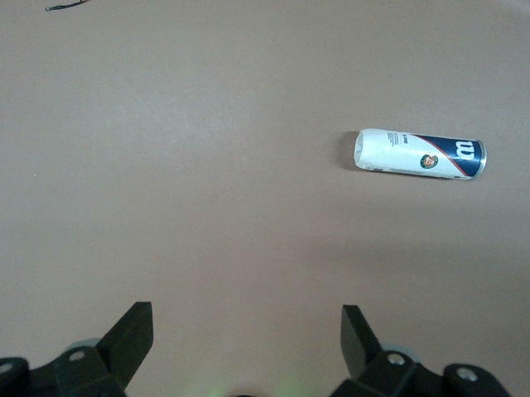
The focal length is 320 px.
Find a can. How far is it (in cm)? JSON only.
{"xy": [383, 150], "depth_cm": 55.6}
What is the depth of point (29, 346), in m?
0.706
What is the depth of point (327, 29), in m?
0.598
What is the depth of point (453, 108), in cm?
61.1
